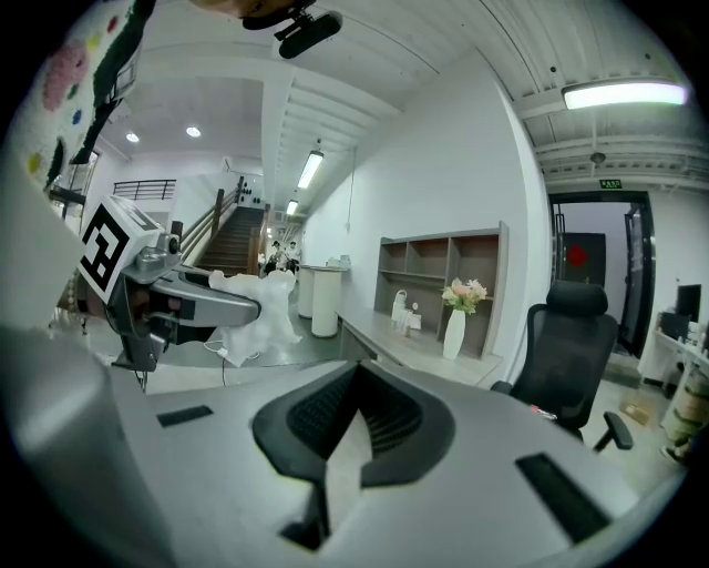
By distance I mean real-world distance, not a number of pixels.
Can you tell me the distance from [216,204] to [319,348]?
4810mm

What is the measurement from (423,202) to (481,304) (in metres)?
0.777

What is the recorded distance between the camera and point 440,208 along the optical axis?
96.3 cm

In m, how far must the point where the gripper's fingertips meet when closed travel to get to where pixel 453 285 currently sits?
0.604

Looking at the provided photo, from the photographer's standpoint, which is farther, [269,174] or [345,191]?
[269,174]

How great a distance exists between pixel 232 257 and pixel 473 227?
4219 mm

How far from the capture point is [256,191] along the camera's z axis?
4897 mm

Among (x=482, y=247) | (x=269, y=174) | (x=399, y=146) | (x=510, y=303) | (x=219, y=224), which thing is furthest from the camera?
(x=219, y=224)

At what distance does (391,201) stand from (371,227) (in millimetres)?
359

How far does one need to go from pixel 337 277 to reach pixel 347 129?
6.547 feet

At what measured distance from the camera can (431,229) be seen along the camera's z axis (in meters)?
1.032

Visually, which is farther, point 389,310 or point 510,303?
point 389,310

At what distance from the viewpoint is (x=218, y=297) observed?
0.122m

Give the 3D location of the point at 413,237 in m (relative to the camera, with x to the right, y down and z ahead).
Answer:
(0.337, -0.259, 1.012)

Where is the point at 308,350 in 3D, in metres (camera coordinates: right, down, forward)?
(-0.475, 0.650, 1.431)

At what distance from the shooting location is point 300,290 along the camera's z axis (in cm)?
222.5

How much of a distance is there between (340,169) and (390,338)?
287.9cm

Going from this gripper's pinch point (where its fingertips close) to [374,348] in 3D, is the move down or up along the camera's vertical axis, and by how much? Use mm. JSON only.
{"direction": "down", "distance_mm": 297}

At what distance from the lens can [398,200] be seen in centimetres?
133.1

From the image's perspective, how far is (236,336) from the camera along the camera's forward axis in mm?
149

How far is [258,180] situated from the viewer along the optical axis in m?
4.837

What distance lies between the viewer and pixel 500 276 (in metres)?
0.575

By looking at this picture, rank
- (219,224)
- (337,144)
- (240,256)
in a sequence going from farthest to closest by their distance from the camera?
(219,224), (240,256), (337,144)

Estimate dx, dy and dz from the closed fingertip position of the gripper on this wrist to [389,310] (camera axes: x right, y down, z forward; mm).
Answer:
(247, 202, 1246)

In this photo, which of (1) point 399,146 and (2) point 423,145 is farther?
(1) point 399,146

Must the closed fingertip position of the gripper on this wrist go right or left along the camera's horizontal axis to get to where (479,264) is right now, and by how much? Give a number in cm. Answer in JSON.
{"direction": "right", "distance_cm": 60.6}

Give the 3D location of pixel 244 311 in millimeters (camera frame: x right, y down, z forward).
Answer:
(-112, 31, 141)
